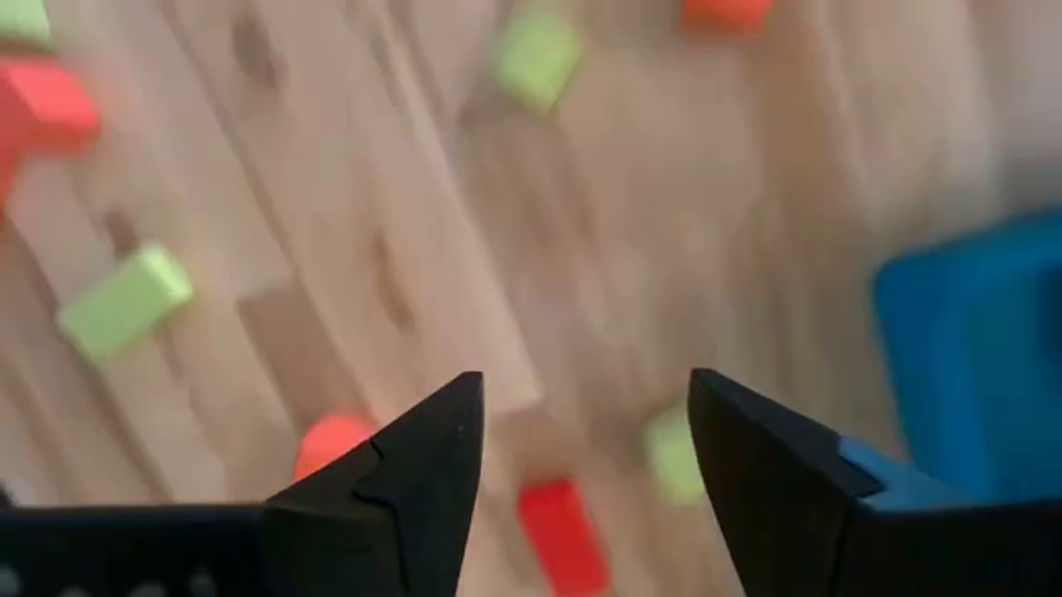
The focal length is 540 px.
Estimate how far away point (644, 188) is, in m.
0.25
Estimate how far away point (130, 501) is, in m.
0.30
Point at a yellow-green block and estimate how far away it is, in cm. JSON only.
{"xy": [123, 307], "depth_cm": 25.9}
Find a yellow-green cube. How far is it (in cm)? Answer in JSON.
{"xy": [669, 436], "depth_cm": 24.5}
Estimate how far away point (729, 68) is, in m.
0.23
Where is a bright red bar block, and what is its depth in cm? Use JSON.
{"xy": [558, 529], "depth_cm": 27.5}
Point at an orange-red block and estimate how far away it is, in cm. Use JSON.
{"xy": [50, 116], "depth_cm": 23.1}
